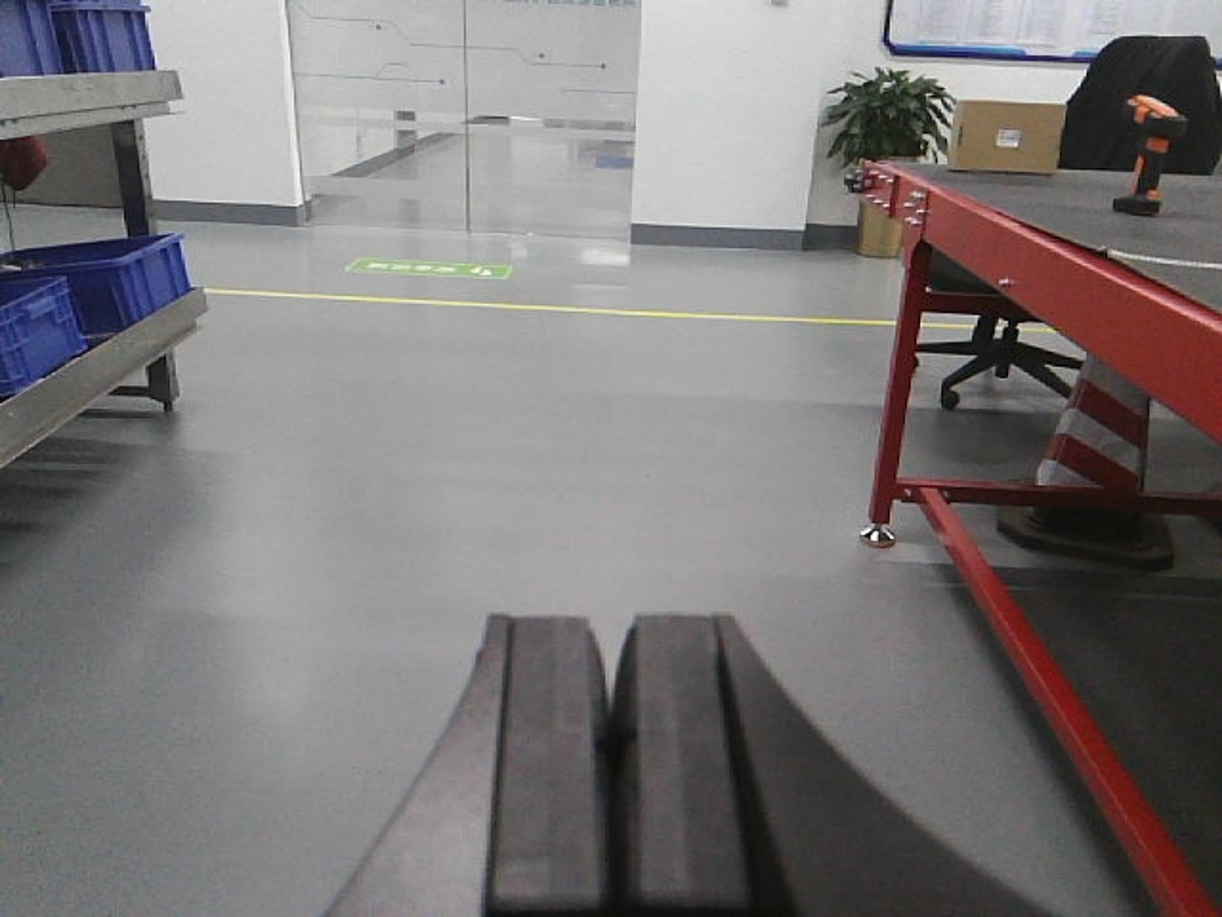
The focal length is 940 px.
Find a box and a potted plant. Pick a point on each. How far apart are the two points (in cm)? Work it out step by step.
Box: pixel (995, 134), depth ~ 211.2 cm
Potted plant: pixel (892, 113), depth ~ 469.4 cm
Offset across the image ~ 105.2 cm
Depth offset = 469.4 - 211.2 = 258.2 cm
Total distance = sqrt(offset across the image**2 + depth offset**2) = sqrt(105.2**2 + 258.2**2) = 278.8 cm
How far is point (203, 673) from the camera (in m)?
1.60
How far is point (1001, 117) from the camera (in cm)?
209.2
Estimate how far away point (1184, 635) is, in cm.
182.3
